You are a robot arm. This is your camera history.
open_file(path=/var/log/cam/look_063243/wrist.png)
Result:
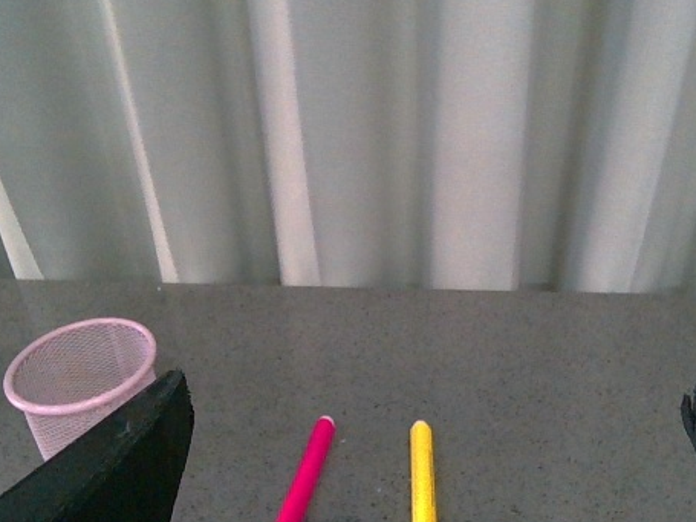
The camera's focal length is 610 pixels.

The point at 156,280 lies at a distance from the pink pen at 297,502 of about 386 mm.
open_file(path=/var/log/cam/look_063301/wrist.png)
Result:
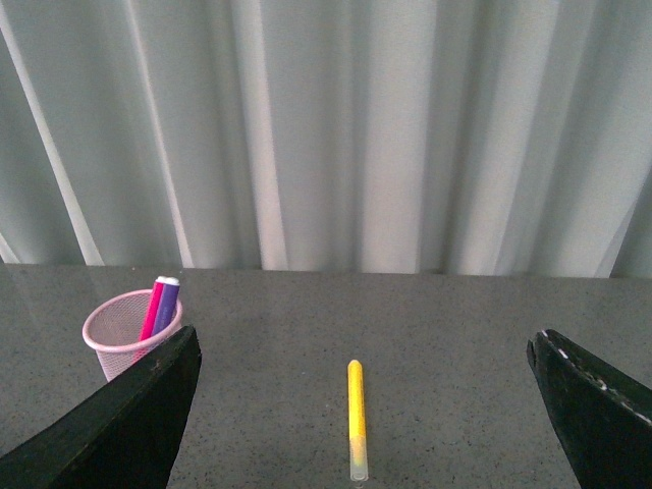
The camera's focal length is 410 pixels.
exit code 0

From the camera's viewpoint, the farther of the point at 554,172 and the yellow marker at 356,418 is the point at 554,172.
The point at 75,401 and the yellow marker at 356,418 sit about 299 mm from each other.
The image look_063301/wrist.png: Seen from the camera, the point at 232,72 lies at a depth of 545 mm.
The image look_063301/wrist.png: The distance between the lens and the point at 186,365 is 92 mm.
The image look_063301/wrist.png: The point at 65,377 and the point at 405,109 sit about 523 mm from each other.
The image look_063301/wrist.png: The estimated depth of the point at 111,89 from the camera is 567 mm.
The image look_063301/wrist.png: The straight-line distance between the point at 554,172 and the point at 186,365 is 629 mm.
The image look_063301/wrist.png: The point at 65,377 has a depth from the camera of 460 mm.
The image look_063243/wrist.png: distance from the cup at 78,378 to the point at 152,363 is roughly 89 mm
